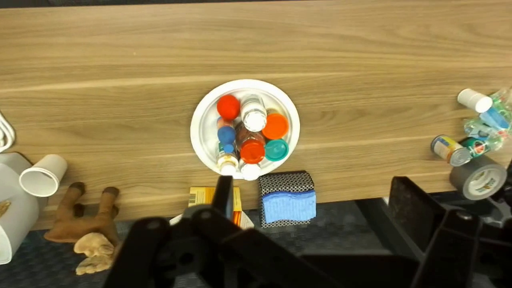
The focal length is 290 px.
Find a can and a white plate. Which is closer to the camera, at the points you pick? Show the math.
Can: at (445, 146), depth ≈ 64.1 cm
White plate: at (242, 87), depth ≈ 54.2 cm
Compare the depths: 54.2 < 64.1
Closer to the camera: white plate
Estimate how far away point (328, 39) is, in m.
0.535
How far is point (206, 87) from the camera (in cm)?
55.3
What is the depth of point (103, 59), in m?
0.507
